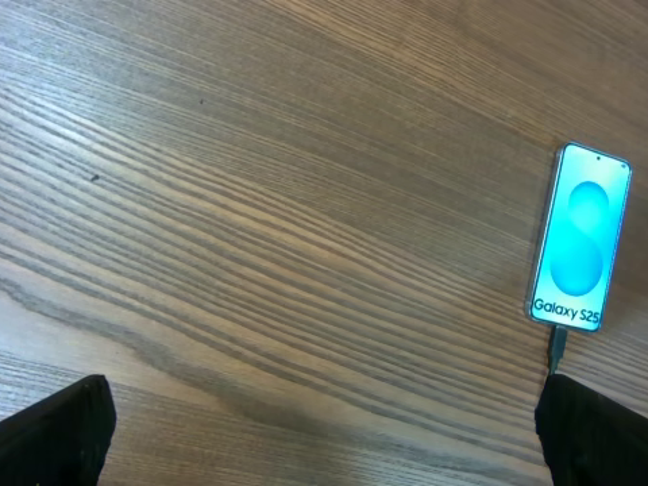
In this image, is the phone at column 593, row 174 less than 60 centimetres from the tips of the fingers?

Yep

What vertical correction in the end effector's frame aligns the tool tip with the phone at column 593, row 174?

3.3 centimetres down

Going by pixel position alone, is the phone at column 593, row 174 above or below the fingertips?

Above

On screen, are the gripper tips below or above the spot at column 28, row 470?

Above

